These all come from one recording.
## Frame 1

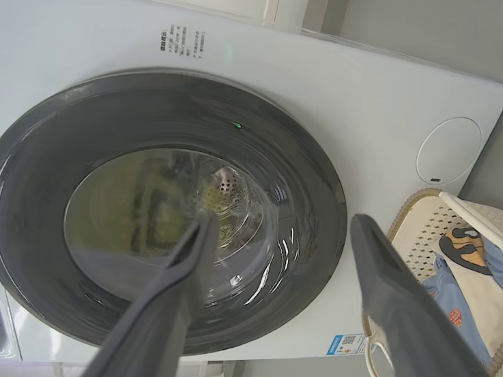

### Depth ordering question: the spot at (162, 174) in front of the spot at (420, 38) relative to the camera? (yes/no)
Yes.

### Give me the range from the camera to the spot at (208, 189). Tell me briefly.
The spot at (208, 189) sits 51.4 centimetres from the camera.

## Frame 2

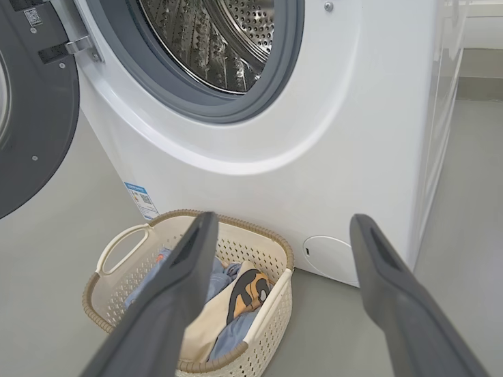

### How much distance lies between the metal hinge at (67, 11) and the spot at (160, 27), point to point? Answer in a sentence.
The metal hinge at (67, 11) and the spot at (160, 27) are 13.7 centimetres apart.

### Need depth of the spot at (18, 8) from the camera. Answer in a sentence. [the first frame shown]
In camera coordinates, the spot at (18, 8) has a depth of 34.6 centimetres.

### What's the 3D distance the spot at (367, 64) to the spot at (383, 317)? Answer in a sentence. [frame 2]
A straight line from the spot at (367, 64) to the spot at (383, 317) would be 28.7 centimetres long.

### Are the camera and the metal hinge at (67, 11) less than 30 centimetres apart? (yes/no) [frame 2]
No.

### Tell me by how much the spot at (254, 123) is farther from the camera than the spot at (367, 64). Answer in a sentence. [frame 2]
Compared with the spot at (367, 64), the spot at (254, 123) is farther from the lens by 14.9 centimetres.

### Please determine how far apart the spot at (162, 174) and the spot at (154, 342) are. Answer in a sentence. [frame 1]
The estimated distance from the spot at (154, 342) to the spot at (162, 174) is 43.1 centimetres.

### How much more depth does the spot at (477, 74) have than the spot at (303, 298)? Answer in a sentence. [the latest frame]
Along the optical axis, the spot at (477, 74) is offset behind the spot at (303, 298) by 37.6 centimetres.

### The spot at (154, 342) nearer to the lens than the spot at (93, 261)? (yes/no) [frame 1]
Yes.

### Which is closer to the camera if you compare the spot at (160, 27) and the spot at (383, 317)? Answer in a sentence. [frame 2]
Weighing the spot at (160, 27) against the spot at (383, 317) for camera distance, the nearer is the spot at (383, 317).

